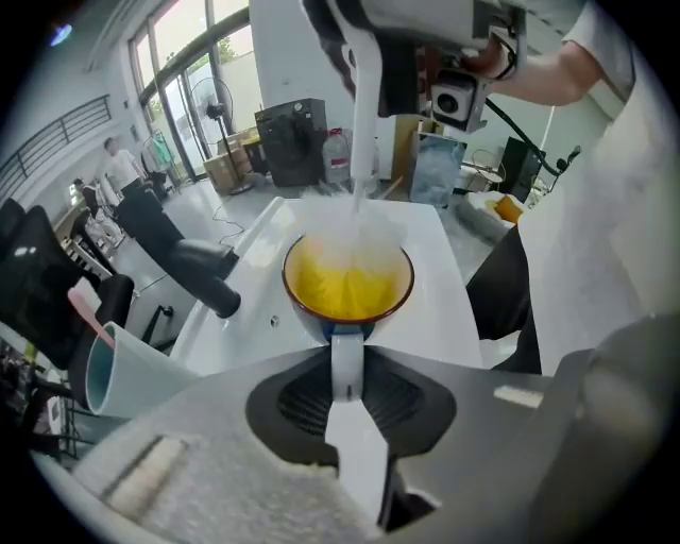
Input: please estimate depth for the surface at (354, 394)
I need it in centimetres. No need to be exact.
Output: 9 cm
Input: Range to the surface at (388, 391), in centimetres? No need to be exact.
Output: 7 cm
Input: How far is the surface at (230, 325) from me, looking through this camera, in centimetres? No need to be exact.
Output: 19 cm
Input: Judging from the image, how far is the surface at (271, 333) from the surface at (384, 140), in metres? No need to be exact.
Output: 2.31 m
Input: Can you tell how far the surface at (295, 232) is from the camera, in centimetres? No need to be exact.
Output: 31 cm
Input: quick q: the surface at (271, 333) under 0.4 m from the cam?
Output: Yep
